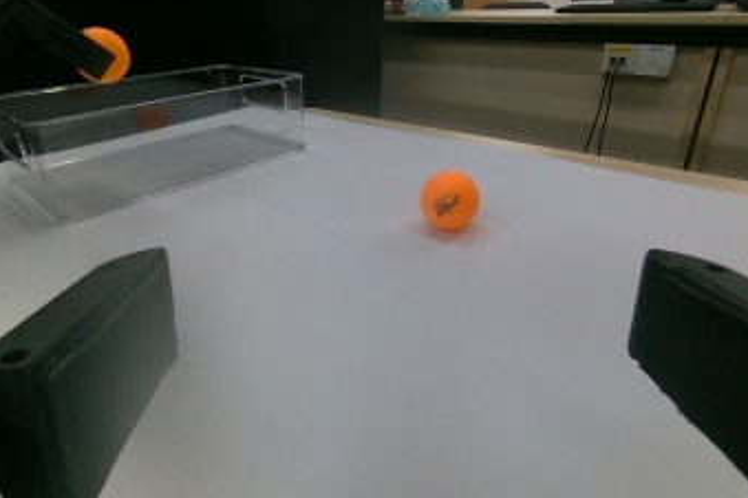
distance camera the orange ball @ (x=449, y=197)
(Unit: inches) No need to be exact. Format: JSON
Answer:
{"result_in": 12}
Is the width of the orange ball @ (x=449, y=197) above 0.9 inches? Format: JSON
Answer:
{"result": true}
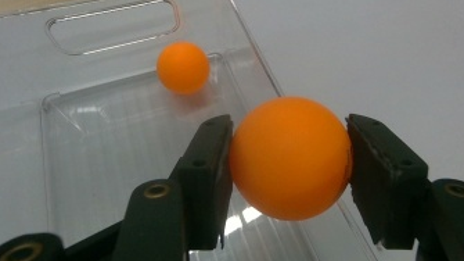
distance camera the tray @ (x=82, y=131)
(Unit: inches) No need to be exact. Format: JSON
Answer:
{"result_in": 9}
